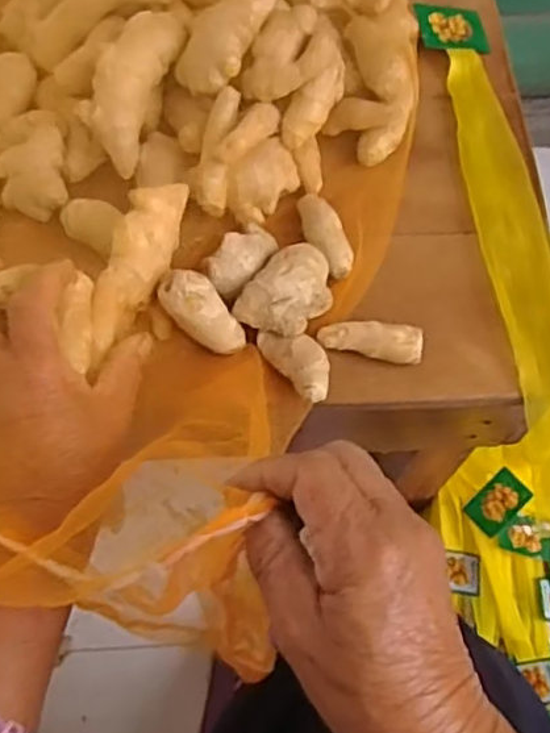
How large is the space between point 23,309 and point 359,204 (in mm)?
232

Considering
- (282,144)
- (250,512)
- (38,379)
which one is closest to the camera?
(250,512)

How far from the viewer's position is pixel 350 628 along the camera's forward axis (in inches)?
10.77

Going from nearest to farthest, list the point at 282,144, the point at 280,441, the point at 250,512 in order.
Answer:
the point at 250,512 < the point at 280,441 < the point at 282,144

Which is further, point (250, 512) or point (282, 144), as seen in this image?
point (282, 144)

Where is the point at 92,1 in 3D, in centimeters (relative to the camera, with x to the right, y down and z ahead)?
(-12.4, -24.9, 52.3)

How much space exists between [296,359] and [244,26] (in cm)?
21.7

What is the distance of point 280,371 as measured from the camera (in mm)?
469

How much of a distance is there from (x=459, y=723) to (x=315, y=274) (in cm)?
27.0

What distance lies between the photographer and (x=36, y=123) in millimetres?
515

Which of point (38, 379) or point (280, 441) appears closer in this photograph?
point (38, 379)

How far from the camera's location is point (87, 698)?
80.9cm

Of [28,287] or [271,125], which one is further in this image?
[271,125]

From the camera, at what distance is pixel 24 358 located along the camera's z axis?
0.387 metres

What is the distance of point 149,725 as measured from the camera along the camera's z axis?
0.821 m

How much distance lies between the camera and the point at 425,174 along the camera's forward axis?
1.835 feet

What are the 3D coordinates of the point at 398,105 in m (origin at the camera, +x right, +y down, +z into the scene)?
(0.085, -0.181, 0.531)

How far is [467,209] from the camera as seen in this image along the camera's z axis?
53.8 cm

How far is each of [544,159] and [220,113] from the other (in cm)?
84.6

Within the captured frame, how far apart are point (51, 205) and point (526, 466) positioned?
60.4 centimetres

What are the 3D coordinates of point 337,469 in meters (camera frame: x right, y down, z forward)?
(0.024, 0.038, 0.302)

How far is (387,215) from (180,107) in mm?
160

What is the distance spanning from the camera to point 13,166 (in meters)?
0.500
